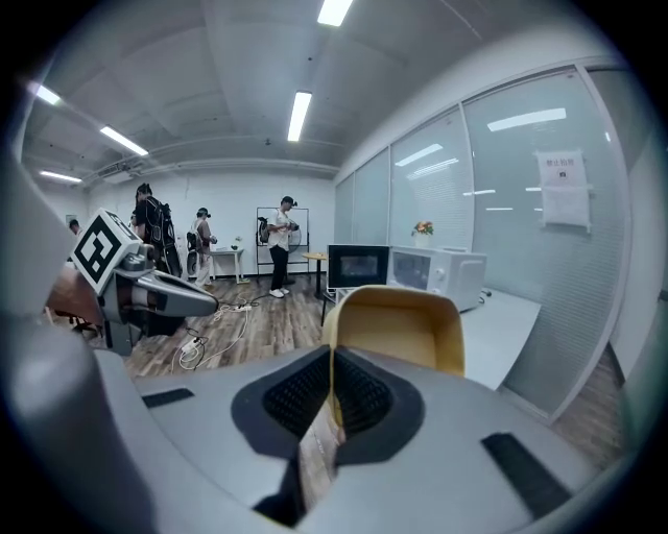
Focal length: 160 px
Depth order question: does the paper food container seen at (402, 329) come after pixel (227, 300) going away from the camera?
Nope
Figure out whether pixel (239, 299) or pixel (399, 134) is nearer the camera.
Pixel (399, 134)
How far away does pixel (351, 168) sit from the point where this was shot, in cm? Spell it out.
Two hundred ninety centimetres
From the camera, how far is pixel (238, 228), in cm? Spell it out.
Three hundred twenty-seven centimetres
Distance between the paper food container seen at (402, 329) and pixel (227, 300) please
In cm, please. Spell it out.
Two hundred eighty-four centimetres
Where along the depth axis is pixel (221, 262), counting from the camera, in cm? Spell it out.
Three hundred twenty-six centimetres
